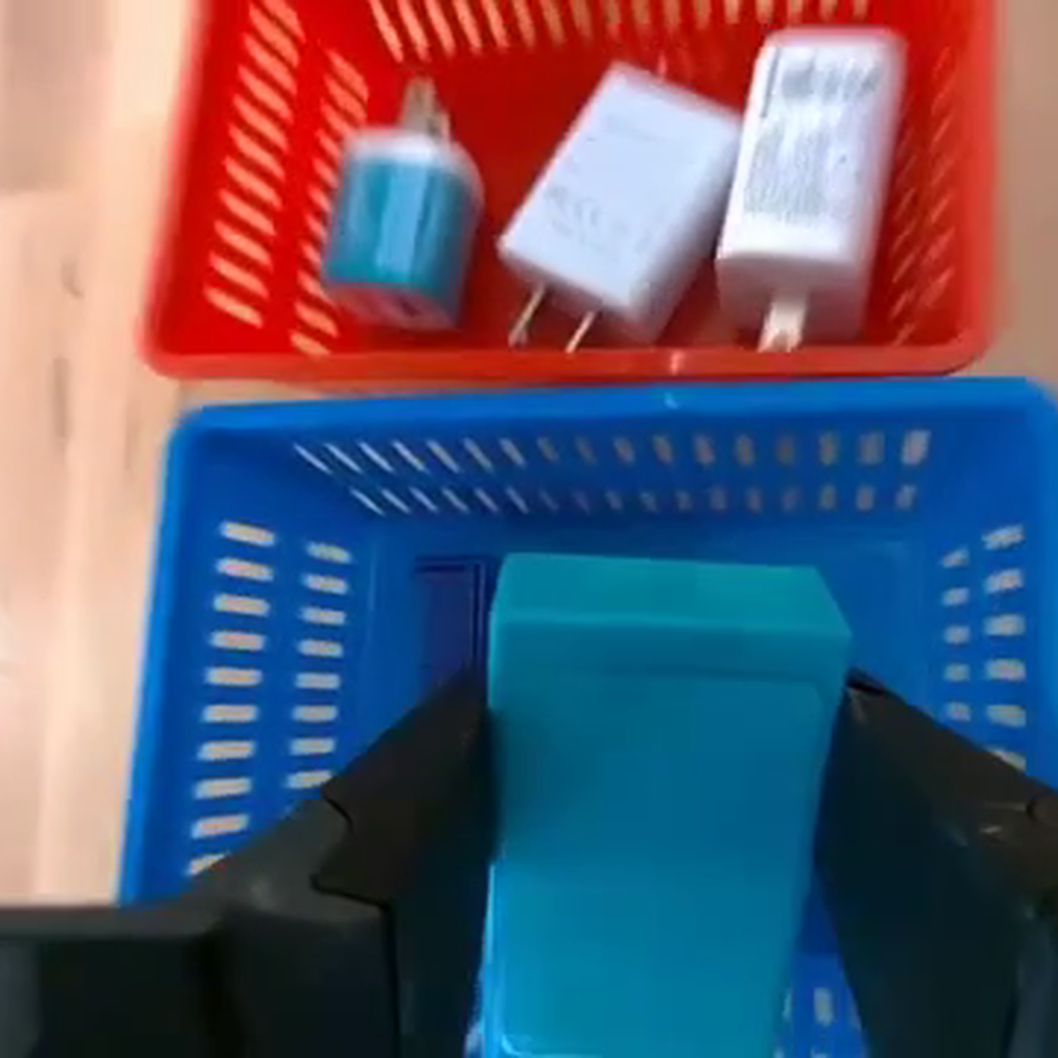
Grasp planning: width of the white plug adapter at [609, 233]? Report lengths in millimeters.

around 38 millimeters

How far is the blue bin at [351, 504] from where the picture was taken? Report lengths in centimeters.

around 21.0 centimeters

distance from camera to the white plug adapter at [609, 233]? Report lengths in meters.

around 0.191 meters

